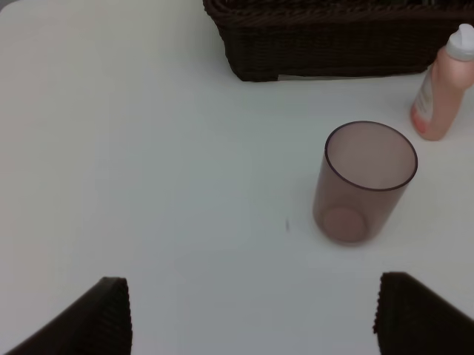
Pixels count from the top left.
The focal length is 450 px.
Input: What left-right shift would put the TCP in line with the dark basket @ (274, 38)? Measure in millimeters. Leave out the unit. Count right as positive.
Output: +34
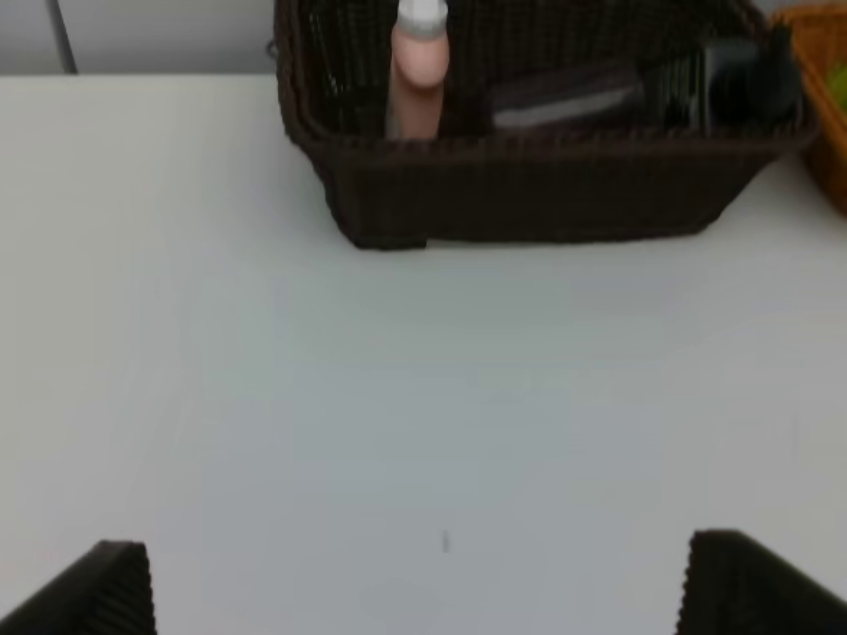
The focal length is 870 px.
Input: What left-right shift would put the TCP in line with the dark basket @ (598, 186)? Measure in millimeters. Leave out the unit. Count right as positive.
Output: +114
